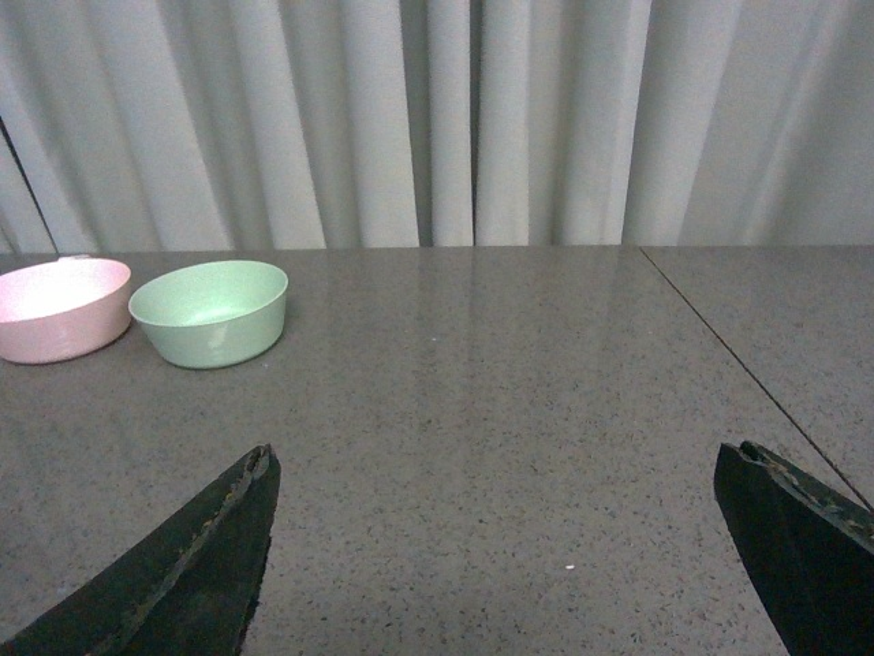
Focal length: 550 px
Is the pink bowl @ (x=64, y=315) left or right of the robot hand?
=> Left
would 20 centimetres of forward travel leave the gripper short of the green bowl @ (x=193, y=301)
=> Yes
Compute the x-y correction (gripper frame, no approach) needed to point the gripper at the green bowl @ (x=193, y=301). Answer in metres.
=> 0.22 metres to the left; 0.14 metres down
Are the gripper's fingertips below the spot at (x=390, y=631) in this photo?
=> No
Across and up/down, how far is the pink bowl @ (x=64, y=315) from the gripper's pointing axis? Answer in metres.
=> 0.28 metres to the left; 0.12 metres down
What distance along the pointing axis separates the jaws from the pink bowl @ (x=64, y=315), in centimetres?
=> 27 centimetres
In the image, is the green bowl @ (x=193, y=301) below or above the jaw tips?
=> Above
